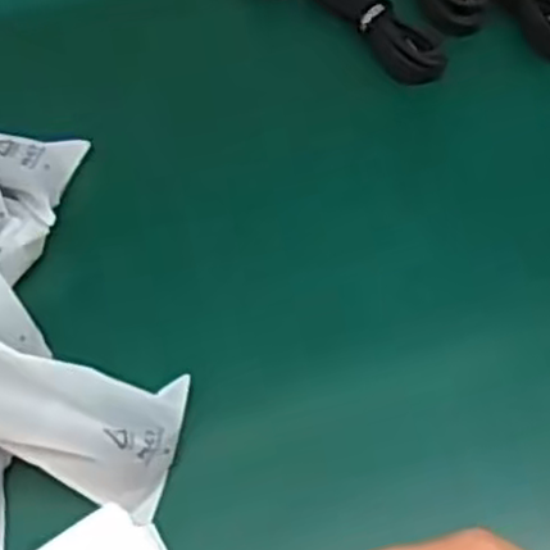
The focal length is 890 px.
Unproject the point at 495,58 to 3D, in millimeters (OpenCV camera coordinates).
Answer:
(135, -132, 534)

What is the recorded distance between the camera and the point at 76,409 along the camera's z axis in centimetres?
37.4

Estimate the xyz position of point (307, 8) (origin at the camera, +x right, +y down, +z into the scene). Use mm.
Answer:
(20, -167, 556)

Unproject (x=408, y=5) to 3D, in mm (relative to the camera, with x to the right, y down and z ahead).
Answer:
(82, -165, 540)

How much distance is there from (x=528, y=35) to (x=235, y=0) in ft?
0.611

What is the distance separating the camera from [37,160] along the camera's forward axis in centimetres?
44.5

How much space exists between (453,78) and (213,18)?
6.11 inches

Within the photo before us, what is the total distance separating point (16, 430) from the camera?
363 mm

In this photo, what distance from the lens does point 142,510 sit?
1.275 ft

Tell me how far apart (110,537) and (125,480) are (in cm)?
2.4

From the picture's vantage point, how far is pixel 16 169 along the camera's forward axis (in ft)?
1.440

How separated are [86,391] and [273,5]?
0.296 m

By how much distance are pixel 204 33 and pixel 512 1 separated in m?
0.190

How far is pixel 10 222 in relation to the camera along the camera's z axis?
1.394 feet

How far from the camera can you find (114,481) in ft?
1.235

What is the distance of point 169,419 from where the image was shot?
0.389 metres

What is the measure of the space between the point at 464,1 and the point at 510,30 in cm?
3.3

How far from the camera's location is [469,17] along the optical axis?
1.753 ft
